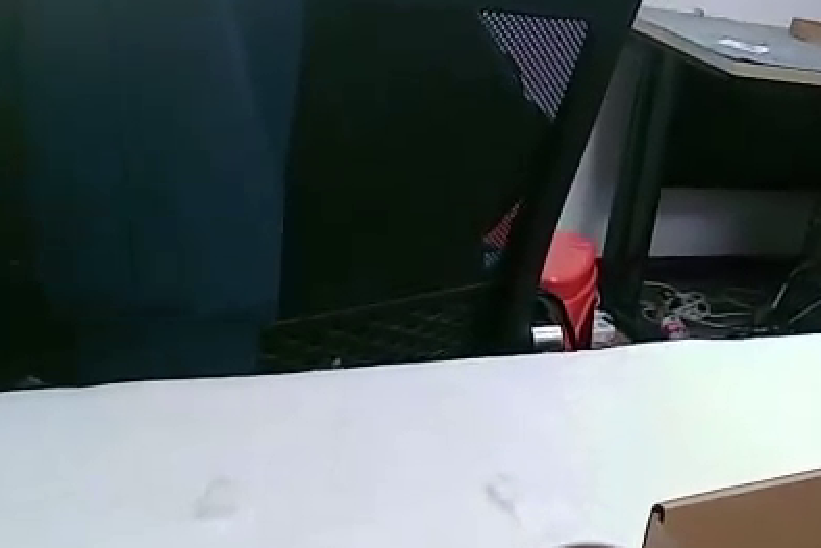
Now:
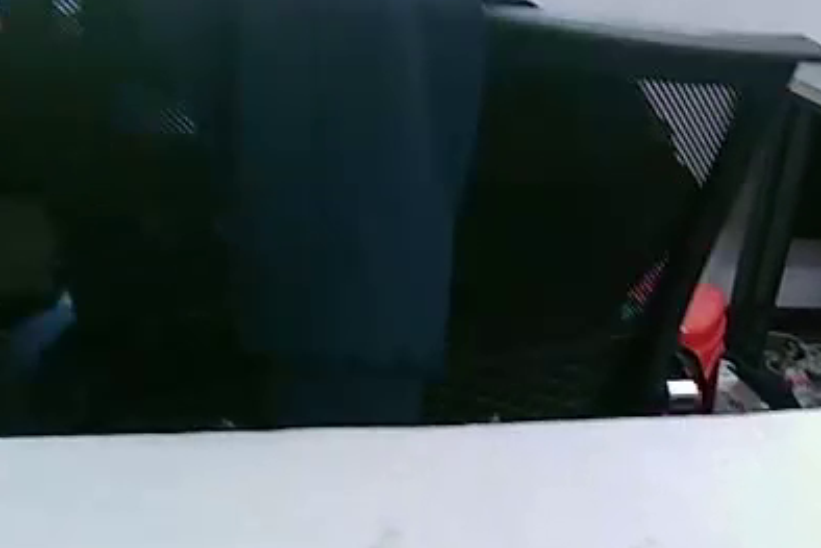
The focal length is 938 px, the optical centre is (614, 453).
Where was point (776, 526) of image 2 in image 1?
[631, 455]
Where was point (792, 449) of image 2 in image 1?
[649, 381]
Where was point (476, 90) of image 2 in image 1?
[292, 15]
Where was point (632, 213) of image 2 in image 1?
[479, 151]
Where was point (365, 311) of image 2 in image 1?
[192, 258]
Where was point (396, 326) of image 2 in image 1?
[228, 273]
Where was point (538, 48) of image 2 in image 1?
out of view
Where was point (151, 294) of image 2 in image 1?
out of view
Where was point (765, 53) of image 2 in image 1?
out of view
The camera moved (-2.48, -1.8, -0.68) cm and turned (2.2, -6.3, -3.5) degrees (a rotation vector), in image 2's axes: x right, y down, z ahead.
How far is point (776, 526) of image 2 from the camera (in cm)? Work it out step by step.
Same point in image 1: (631, 455)
Lens distortion: small
Without the rotation = (631, 455) rotated by (-2.2, 6.3, 3.5) degrees = (734, 495)
Disparity in x = 734 − 776 = -42 px
Pixels from centre = 734 − 614 = 120 px
Depth = (focal length × move right − pixels from centre × move ahead) / disparity = (938 × (-2.48) − 120 × (-0.68)) / (-42) = (-2326.24 − (-81.6)) / (-42) = -2244.64 / (-42) = 53.4 cm
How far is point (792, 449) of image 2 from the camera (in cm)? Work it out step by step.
Same point in image 1: (649, 381)
Lens distortion: small
Without the rotation = (649, 381) rotated by (-2.2, 6.3, 3.5) degrees = (756, 422)
Disparity in x = 756 − 792 = -36 px
Pixels from centre = 756 − 614 = 142 px
Depth = (focal length × move right − pixels from centre × move ahead) / disparity = (938 × (-2.48) − 142 × (-0.68)) / (-36) = (-2326.24 − (-96.56)) / (-36) = -2229.68 / (-36) = 61.9 cm
